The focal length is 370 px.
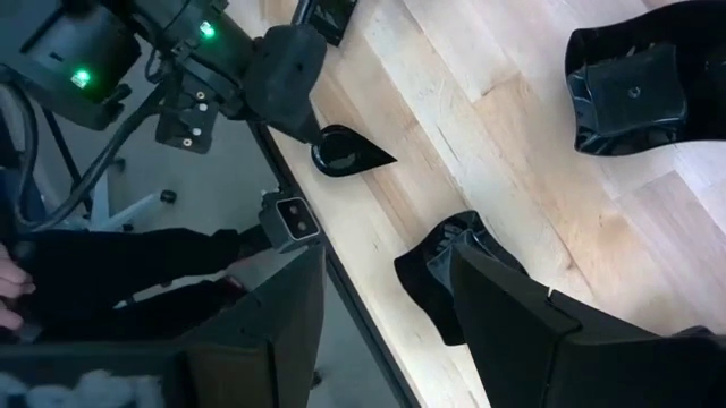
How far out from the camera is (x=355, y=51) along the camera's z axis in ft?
1.158

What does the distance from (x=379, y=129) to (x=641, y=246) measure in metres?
0.229

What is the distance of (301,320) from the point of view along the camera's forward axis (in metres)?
0.075

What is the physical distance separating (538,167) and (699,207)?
0.106 m

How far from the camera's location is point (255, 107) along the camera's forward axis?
0.253m

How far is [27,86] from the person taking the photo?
228 mm

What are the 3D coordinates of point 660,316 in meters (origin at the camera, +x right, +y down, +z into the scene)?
(0.219, 0.084, 0.266)

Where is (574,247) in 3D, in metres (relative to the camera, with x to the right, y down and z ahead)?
(0.167, 0.036, 0.287)

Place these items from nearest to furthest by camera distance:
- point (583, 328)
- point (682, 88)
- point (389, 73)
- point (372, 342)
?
point (583, 328)
point (682, 88)
point (389, 73)
point (372, 342)

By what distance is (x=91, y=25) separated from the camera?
0.227 m

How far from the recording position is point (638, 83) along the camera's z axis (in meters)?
0.258

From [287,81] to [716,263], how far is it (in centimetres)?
31.8

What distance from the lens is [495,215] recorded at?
0.310 m

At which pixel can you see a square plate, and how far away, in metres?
(437,272), 0.307 metres

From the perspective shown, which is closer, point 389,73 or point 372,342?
point 389,73

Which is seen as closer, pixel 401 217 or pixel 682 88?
pixel 682 88

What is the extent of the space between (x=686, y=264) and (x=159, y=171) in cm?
187.9

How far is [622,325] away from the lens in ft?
0.205
